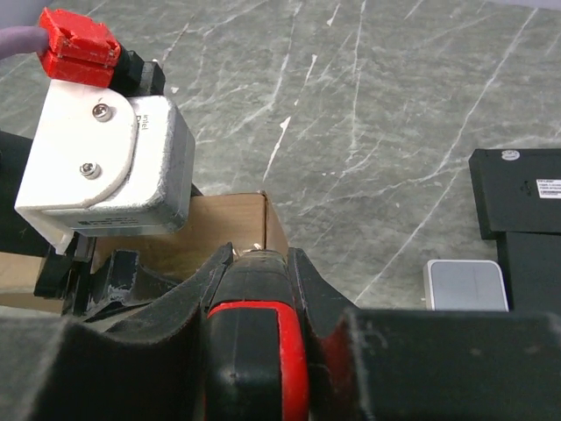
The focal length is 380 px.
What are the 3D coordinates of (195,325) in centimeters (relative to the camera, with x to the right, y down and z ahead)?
(-1.7, 2.3, 7.7)

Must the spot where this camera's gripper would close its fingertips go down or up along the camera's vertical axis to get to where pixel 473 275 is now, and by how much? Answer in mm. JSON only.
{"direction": "down", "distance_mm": 46}

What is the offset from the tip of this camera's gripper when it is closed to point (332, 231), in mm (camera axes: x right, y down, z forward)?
(66, 6, 283)

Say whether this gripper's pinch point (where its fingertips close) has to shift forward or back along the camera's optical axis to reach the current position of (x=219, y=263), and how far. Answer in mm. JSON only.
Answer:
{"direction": "back", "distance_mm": 26}

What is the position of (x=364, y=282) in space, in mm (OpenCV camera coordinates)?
(89, 77, 405)

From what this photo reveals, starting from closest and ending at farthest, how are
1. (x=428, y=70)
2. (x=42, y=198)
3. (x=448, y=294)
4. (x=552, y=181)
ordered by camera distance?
(x=42, y=198) < (x=448, y=294) < (x=552, y=181) < (x=428, y=70)

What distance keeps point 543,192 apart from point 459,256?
10.9 cm

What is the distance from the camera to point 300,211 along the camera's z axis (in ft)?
1.467

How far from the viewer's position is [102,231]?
5.05 inches

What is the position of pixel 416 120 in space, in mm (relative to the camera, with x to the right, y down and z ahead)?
(172, -113, 479)

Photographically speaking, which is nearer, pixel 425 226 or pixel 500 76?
pixel 425 226

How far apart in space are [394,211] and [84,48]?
377 mm

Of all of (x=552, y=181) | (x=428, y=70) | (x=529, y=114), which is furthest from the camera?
(x=428, y=70)

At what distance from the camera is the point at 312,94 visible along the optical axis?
516 mm

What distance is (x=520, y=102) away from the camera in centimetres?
47.2

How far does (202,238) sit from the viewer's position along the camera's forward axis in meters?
0.246

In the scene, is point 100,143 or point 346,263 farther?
point 346,263

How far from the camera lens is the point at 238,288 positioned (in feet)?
0.305

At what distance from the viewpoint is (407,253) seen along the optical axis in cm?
41.2

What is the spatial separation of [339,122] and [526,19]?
12.16 inches

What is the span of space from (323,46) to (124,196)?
0.507 m

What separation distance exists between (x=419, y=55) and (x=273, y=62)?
0.203 metres

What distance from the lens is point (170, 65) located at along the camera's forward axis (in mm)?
571

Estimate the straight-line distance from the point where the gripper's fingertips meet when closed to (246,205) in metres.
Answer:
0.104

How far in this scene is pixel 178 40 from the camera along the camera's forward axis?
1.939ft

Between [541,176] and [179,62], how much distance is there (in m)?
0.499

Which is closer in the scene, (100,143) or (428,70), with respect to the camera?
(100,143)
